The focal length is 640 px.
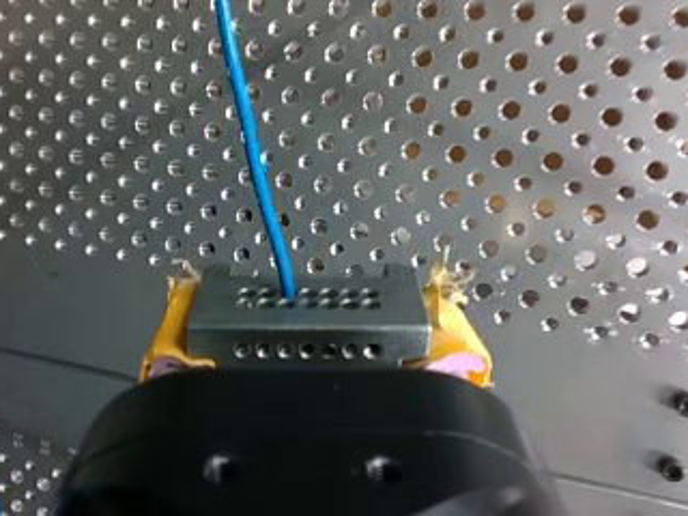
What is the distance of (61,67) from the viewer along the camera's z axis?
336mm

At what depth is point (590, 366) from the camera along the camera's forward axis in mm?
289

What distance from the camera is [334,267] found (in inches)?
12.35

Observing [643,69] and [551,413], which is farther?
[551,413]

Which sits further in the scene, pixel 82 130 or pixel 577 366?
pixel 82 130

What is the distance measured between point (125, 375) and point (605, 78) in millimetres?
281

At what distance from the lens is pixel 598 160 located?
0.28 meters

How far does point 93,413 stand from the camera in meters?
0.36

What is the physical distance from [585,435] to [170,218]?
0.23 metres

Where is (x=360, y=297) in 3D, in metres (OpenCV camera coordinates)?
(0.003, 0.007, 0.114)

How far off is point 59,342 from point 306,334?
304mm

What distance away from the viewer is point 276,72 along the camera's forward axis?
1.015 ft

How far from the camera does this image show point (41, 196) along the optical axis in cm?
35.2

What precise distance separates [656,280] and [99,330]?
0.28 metres

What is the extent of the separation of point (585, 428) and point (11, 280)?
1.037ft

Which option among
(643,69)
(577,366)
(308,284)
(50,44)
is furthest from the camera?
(50,44)

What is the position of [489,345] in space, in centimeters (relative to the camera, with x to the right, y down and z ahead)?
(6.6, 4.0, 29.9)

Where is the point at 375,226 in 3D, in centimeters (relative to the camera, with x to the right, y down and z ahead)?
(1.5, -1.5, 30.5)

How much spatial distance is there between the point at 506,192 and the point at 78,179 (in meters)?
0.22

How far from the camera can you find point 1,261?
366 mm

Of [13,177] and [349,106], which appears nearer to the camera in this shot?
[349,106]

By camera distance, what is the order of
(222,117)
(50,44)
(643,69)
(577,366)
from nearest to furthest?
(643,69) → (577,366) → (222,117) → (50,44)

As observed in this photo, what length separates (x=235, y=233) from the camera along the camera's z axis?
1.063 feet
